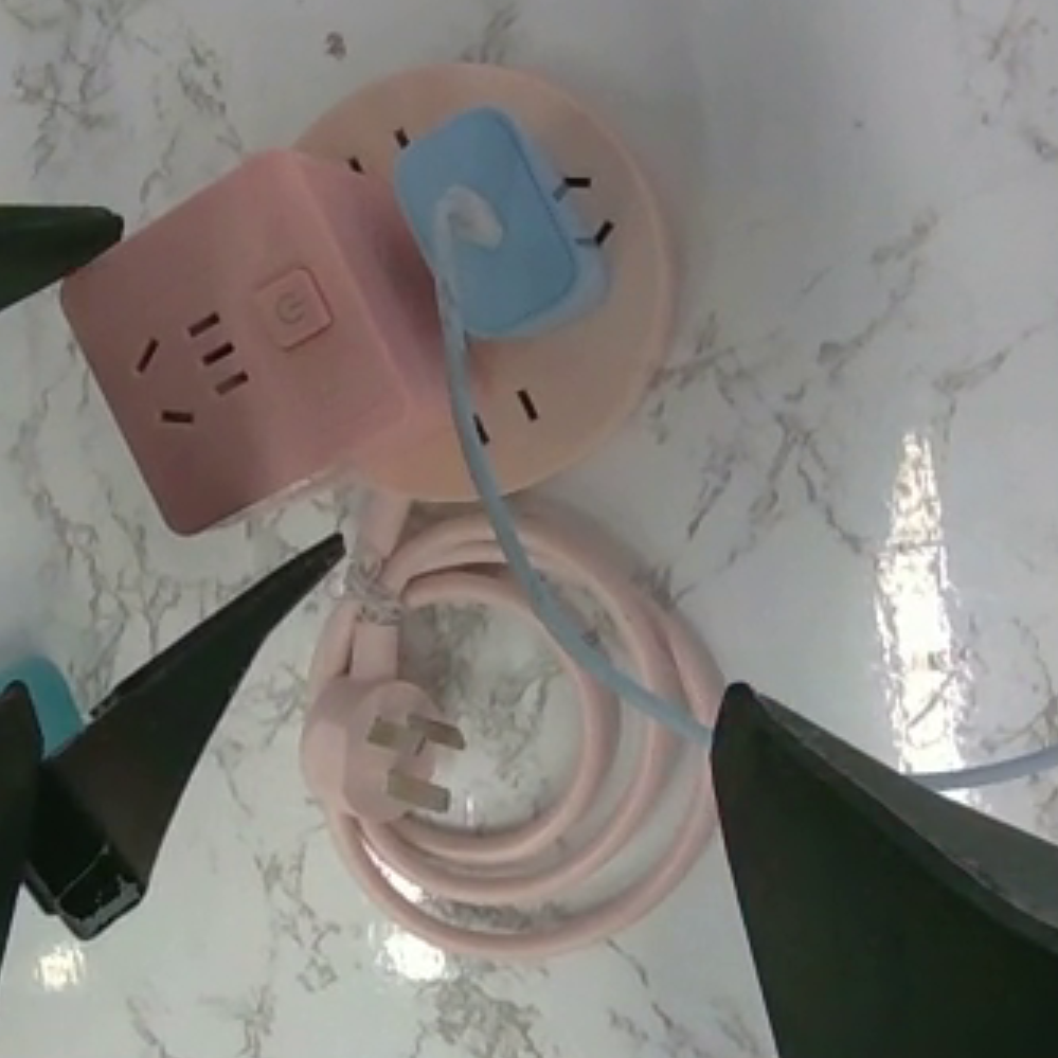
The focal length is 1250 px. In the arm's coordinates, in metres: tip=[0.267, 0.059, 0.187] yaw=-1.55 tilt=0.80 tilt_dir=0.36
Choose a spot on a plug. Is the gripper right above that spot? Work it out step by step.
Plug: pixel (376, 735)
Spot straight below the gripper: (598, 550)
Gap right in the image ≈ -0.058 m
Gap up in the image ≈ -0.052 m
Image right, in the arm's axes = (cos(yaw), sin(yaw)) = (cos(-1.55), sin(-1.55)) = (0.021, -1.000)
Image up, in the arm's axes = (-sin(yaw), cos(yaw)) = (1.000, 0.021)
Move = gap right · image right + gap up · image up = -0.058 · (0.021, -1.000) + (-0.052) · (1.000, 0.021) = (-0.053, 0.057) m
Target = tip + move = (0.267, 0.059) + (-0.053, 0.057) = (0.214, 0.116) m
Length of the move = √((-0.053)² + 0.057²) = 0.078 m
Lined up (within 0.02 m)? 0.078 ≥ 0.02, so no
